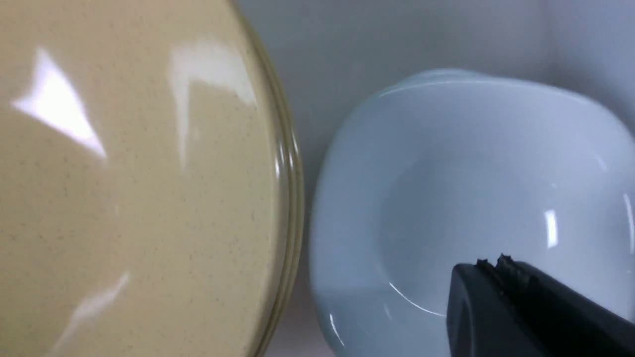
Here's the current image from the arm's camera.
Depth to the surface at (563, 308), please. Report lengths in mm. No need to be exact.
Answer: 92 millimeters
Which is farther out, the surface at (300, 125) or the surface at (350, 172)?
Answer: the surface at (300, 125)
What's the range from the camera to the surface at (84, 174) (mm)? No need to be exact.
Answer: 191 millimeters
Depth check: is the surface at (500, 187) in front of the surface at (516, 16) from the camera's point of view?
Answer: yep
Estimate the camera's range to the surface at (585, 177). Report lengths in mm. No need to be exact.
Answer: 169 millimeters
Distance, the surface at (300, 125) to the surface at (516, 16) (mm)? No need to be exact.
Answer: 121 millimeters
Distance of the surface at (84, 174) relative to the surface at (585, 177) (mm)? No need to be exact.
Answer: 201 millimeters
